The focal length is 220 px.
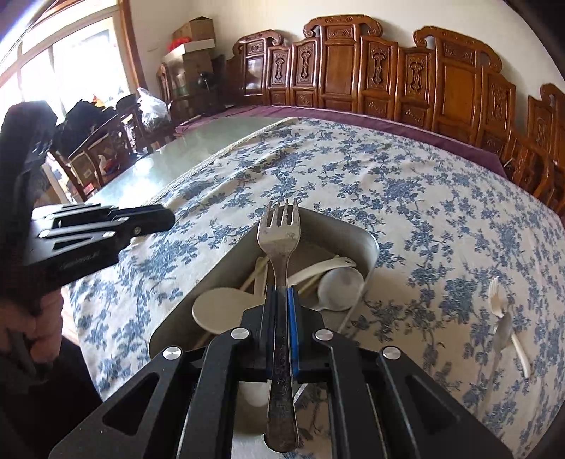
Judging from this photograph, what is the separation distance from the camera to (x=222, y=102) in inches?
62.61

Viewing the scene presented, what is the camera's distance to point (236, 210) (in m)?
0.334

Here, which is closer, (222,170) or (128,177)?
(222,170)

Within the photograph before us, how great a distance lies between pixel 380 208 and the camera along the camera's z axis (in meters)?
0.295

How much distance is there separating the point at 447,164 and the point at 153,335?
1.963 feet

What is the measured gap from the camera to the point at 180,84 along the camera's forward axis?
1.367 meters

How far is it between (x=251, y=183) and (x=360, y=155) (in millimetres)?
238

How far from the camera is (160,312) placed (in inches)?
8.59

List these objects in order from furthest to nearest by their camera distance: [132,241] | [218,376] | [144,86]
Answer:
[144,86]
[132,241]
[218,376]

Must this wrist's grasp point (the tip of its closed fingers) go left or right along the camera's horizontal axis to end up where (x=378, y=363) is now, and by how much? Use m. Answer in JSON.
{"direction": "right", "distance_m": 0.034}

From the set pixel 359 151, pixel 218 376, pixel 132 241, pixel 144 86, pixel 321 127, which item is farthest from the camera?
pixel 144 86

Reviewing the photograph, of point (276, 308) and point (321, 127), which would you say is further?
point (321, 127)

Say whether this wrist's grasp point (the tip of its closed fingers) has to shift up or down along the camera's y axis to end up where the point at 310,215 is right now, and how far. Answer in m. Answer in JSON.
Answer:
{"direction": "up", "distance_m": 0.061}

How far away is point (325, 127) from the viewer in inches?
22.18

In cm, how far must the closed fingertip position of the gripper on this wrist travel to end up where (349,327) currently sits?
9.9

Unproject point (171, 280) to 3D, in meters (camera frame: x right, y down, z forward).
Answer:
(-0.140, 0.055, 0.251)

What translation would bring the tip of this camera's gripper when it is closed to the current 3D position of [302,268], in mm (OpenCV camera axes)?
(22, -3, 111)

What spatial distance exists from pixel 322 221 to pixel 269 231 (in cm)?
10.3

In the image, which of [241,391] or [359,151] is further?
[359,151]

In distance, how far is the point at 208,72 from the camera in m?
1.340

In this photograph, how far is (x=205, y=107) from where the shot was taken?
1482 mm

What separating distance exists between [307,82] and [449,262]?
139.9 centimetres

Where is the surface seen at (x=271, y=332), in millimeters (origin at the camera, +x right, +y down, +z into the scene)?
(-4, 38, 83)

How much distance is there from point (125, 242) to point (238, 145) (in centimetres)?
48.3

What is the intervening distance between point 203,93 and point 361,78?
1.225 metres

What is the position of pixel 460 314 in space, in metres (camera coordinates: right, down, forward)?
(0.196, 0.083, 0.167)

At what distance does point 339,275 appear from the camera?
204mm
